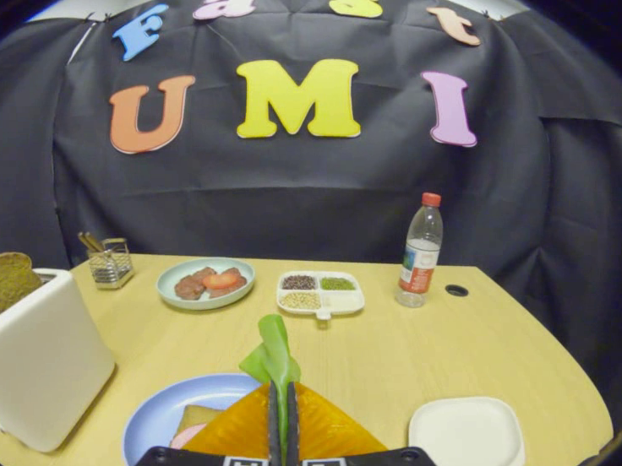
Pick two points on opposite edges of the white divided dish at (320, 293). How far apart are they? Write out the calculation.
True size ≈ 16.6 cm
Edges: (275, 295), (363, 295)
Apparent size = 363 − 275 = 88 px
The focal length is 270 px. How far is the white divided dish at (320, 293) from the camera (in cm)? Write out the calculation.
Depth = focal length × true size / apparent size = 270 × 16.6 / 88 = 50.9 cm
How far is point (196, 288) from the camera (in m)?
0.516
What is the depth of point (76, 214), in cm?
74.4
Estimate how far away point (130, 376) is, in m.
0.294
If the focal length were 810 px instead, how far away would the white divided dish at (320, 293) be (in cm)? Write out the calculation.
Depth = focal length × true size / apparent size = 810 × 16.6 / 88 = 152.8 cm
